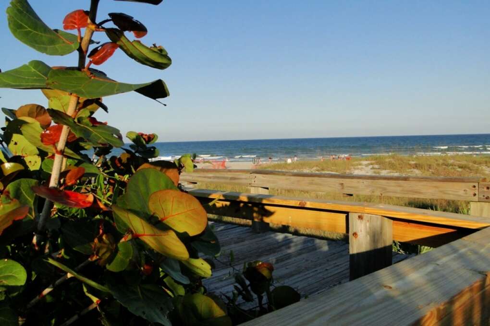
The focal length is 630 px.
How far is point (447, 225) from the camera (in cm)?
150.5
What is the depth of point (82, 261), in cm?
92.2
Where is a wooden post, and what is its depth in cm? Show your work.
Position in the image: (369, 244)
Endpoints: (365, 274), (372, 215)
Size in pixels = sqrt((372 - 365)^2 + (274 - 215)^2) = 59 px
Physical size: about 15.2 cm
Distance from the camera = focal length * physical size / size in pixels = 630 * 15.2 / 59 = 162.3 cm
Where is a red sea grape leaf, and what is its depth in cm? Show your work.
Position in the image: (153, 235)
Endpoints: (112, 207), (188, 257)
Size in pixels = sqrt((188 - 112)^2 + (257 - 207)^2) = 91 px
Physical size: about 11.8 cm
Distance from the camera = focal length * physical size / size in pixels = 630 * 11.8 / 91 = 81.7 cm
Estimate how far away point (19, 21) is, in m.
0.846
